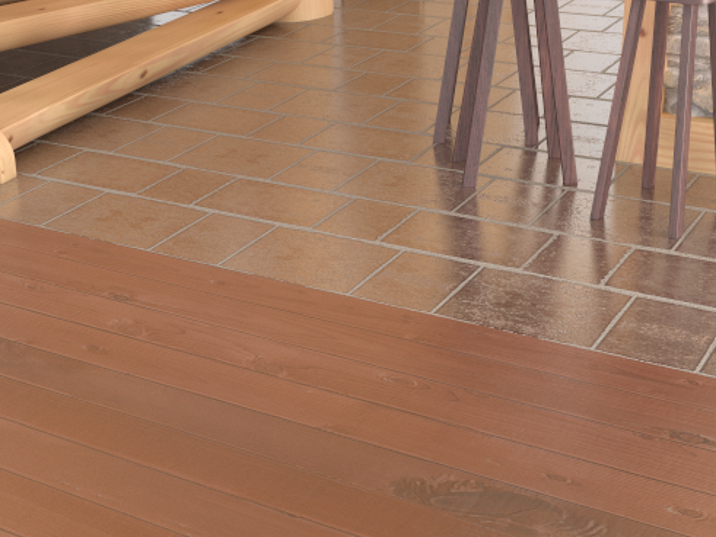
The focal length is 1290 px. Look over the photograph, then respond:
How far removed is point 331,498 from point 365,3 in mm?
5524

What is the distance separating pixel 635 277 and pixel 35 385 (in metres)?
1.98

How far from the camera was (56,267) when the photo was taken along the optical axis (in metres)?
4.50

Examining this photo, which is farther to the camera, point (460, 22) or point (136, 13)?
point (136, 13)

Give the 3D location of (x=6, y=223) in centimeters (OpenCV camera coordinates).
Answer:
(-135, -17, 488)

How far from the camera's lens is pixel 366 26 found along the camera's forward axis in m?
7.67

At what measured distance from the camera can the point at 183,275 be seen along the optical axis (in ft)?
14.5

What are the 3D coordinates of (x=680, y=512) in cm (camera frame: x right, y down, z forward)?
(75, 57, 316)

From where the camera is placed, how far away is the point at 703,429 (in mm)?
3503

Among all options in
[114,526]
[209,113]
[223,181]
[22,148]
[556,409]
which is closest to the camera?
[114,526]

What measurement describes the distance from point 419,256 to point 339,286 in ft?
1.21

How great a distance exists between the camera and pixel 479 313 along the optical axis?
4.14 meters

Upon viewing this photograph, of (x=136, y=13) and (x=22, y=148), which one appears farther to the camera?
(x=136, y=13)

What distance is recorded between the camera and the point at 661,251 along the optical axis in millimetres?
4568

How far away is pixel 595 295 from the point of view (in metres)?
4.25

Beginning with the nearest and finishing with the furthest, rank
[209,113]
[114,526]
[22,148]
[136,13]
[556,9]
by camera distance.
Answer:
[114,526] → [556,9] → [22,148] → [209,113] → [136,13]

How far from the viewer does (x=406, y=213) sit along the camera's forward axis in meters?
4.92

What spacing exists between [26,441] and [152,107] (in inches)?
122

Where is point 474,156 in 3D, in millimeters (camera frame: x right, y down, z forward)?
(454, -440, 5125)

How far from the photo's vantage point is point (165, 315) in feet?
13.6

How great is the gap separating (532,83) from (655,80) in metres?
0.99

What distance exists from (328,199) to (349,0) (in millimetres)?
3584

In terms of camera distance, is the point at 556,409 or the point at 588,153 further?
the point at 588,153
